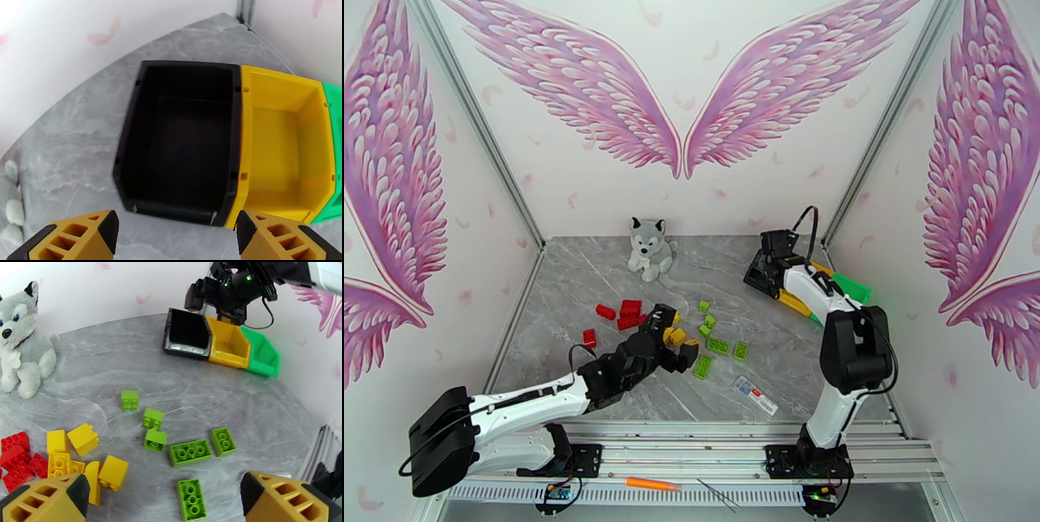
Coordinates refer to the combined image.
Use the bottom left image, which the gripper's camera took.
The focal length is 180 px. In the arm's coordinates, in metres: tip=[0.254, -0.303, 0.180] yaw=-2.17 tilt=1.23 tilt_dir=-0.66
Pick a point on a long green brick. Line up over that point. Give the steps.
Long green brick: at (192, 499)
Where the gripper would land: (145, 511)
Offset right in the picture ≈ 0.066 m
Offset up in the picture ≈ 0.018 m
Picture right, in the arm's axes = (cos(yaw), sin(yaw)) = (cos(-2.17), sin(-2.17)) = (-0.564, -0.826)
Picture up, in the arm's axes = (-sin(yaw), cos(yaw)) = (0.826, -0.564)
Move = offset right * picture right + offset up * picture up = 0.066 * (-0.564, -0.826) + 0.018 * (0.826, -0.564) = (-0.022, -0.065) m
Target = tip + move = (0.254, -0.303) + (-0.022, -0.065) = (0.232, -0.368) m
Length of the move = sqrt((-0.022)^2 + (-0.065)^2) = 0.069 m
Lined up before moving (within 0.02 m)? 0.069 >= 0.02, so no
